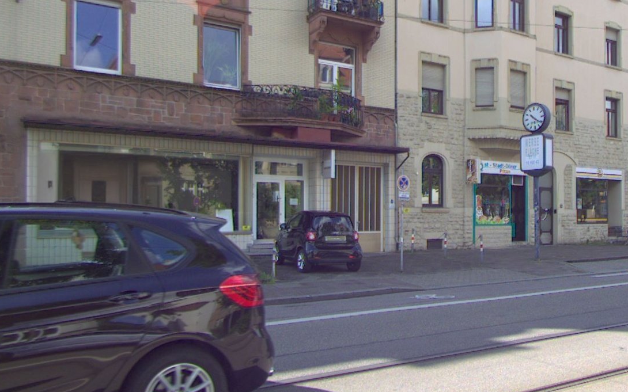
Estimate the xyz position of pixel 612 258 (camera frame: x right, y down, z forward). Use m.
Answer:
(10.47, 2.12, 18.73)

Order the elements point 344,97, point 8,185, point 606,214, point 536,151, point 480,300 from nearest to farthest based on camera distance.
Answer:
point 480,300
point 8,185
point 536,151
point 344,97
point 606,214

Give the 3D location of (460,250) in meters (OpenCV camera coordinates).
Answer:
(5.24, 1.86, 19.70)

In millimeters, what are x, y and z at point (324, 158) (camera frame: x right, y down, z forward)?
(399, -1227, 19154)

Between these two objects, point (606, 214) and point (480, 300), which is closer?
point (480, 300)

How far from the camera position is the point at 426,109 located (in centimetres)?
2151

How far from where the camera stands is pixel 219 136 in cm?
1801

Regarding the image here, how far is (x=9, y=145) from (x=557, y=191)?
20999 millimetres

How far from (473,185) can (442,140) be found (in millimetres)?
6075

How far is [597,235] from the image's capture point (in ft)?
85.9

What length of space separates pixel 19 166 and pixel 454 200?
14591 mm

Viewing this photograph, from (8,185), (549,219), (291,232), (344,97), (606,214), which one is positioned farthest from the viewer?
(606,214)

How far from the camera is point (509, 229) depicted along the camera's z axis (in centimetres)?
2411

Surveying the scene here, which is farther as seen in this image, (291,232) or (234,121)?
(234,121)

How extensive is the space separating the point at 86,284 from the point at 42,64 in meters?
13.8

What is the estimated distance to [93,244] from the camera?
416cm

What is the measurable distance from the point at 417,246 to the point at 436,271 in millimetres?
6326

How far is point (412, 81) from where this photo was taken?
21391mm

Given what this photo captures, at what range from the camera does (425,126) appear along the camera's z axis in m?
21.6

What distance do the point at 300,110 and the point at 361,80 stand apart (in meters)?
2.73

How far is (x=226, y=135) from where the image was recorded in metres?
17.7

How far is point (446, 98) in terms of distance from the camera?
72.5 ft

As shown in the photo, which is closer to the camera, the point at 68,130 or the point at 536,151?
the point at 68,130
